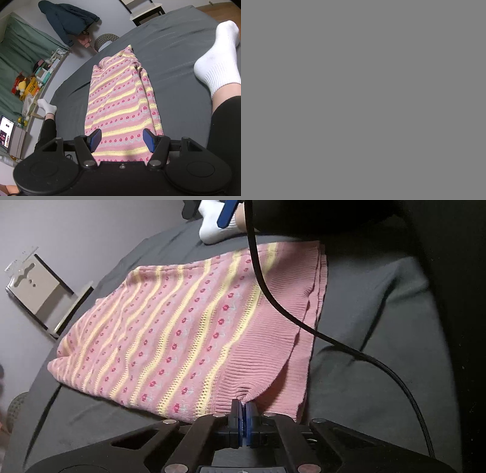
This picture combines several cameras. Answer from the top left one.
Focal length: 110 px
What distance is the grey bed located at [173, 49] from the camera at? Round it. Answer: The grey bed located at [173, 49] sits 29 cm from the camera.
Looking at this photo, what's the depth of the surface at [116, 118]? Round it. Answer: The photo places the surface at [116, 118] at a depth of 29 cm.
Measured from the camera, is the surface at [65, 58] farther than the surface at [190, 120]? (yes/no) Answer: Yes
Between the surface at [164, 12] and the grey bed located at [173, 49], what's the distance? Round it. Answer: The actual distance between the surface at [164, 12] and the grey bed located at [173, 49] is close to 103 cm.
Please tell me the depth of the surface at [147, 11] as seen from the camera. Round it. Answer: Looking through the camera, the surface at [147, 11] is about 88 cm away.
Q: distance between the surface at [116, 118] and the surface at [65, 58]? Round it. Answer: As the crow flies, the surface at [116, 118] to the surface at [65, 58] is 150 cm.
At what distance from the camera does the surface at [164, 12] appear? Round it. Answer: The surface at [164, 12] appears at a camera distance of 86 cm.
